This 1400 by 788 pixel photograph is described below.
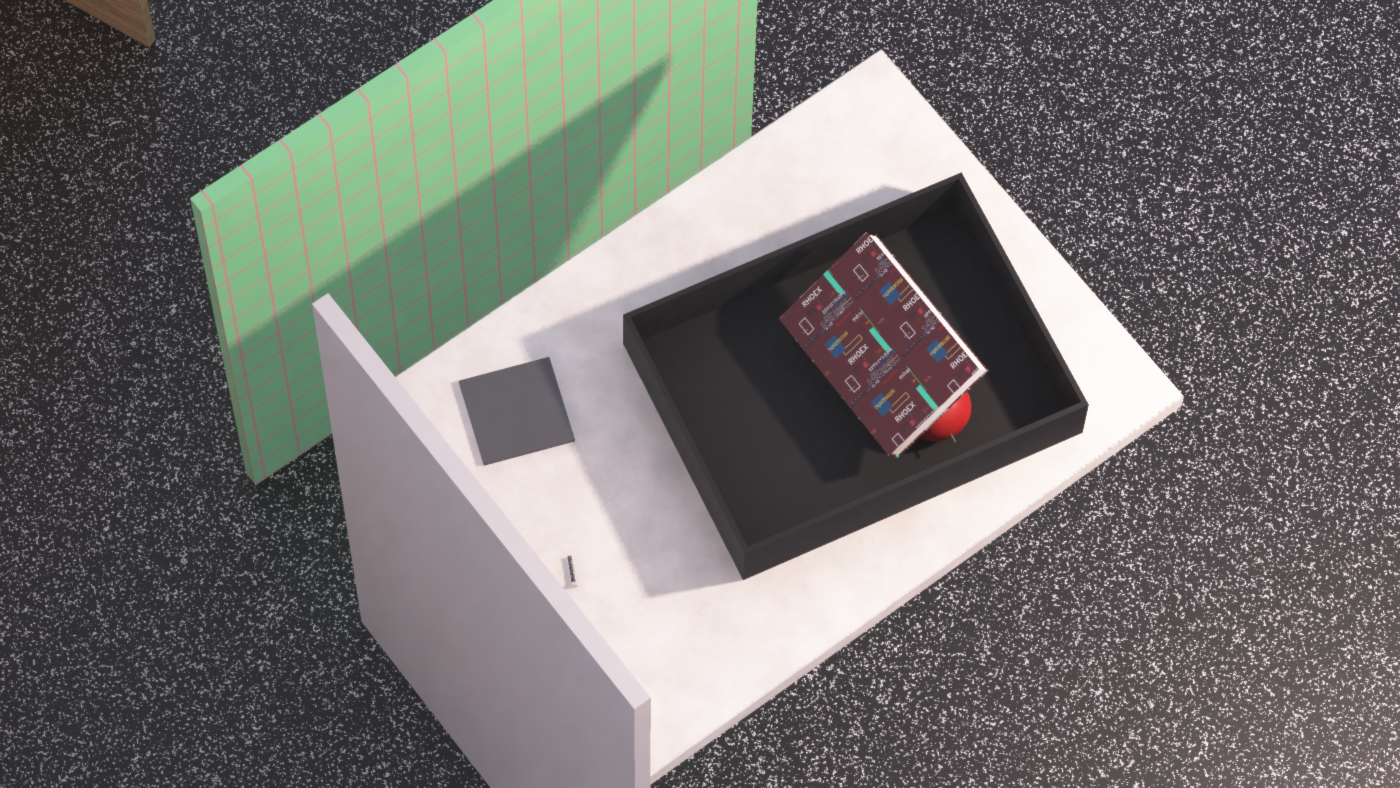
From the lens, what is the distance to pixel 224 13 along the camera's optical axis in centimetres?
584.4

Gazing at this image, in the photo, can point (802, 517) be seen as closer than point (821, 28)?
Yes

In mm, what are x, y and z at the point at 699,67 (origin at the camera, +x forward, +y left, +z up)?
(5462, 1, 384)

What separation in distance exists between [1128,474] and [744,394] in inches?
31.90

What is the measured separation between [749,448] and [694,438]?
0.06 m

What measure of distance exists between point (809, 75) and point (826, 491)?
104.0cm

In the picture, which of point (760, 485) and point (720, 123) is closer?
point (760, 485)

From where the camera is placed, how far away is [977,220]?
16.318 ft

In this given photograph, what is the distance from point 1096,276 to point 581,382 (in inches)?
38.58

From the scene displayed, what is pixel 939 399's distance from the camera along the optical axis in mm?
4839

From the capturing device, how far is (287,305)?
5233mm

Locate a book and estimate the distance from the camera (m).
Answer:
(883,345), 4.873 m

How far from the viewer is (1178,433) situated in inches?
221.49

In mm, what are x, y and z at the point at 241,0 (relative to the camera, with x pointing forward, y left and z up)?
(5852, 578, 496)

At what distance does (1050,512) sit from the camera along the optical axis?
558.2 cm

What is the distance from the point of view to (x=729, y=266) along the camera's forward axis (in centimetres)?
501.4

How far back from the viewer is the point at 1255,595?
5542mm
